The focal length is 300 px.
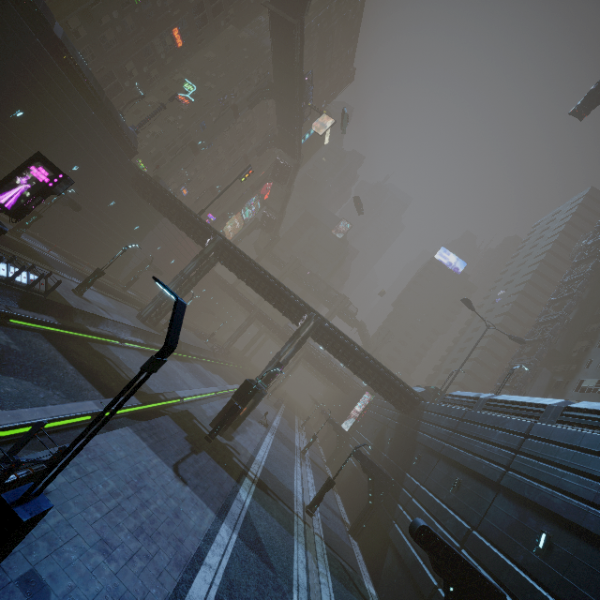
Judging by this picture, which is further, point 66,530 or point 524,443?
point 524,443

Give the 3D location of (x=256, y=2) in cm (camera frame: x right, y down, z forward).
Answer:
(-661, -4514, 4550)

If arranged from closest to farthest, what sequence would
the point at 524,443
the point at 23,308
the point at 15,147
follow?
the point at 524,443
the point at 23,308
the point at 15,147

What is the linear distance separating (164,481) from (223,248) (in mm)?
24572

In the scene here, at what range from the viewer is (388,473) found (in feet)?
79.5

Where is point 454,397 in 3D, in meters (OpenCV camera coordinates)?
(12.77, 8.04, 24.84)

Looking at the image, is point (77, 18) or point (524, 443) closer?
point (524, 443)

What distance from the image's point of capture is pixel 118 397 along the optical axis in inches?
160

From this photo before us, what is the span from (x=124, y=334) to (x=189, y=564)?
69.7 ft

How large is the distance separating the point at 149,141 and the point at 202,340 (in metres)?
34.1

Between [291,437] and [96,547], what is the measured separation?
108 ft

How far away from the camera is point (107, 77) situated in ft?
115

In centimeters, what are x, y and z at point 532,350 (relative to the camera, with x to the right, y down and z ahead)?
(3298, 710, 4247)

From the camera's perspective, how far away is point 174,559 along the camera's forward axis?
834 centimetres

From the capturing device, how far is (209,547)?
9781mm

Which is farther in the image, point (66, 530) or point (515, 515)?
point (515, 515)

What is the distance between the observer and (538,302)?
62.1 metres

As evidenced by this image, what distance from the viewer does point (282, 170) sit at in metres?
61.7

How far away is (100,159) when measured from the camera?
3011 cm

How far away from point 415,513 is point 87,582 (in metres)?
17.7

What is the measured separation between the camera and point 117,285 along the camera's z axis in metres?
38.9

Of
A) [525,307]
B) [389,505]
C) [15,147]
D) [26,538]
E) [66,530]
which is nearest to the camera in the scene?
[26,538]

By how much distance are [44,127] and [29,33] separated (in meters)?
6.39
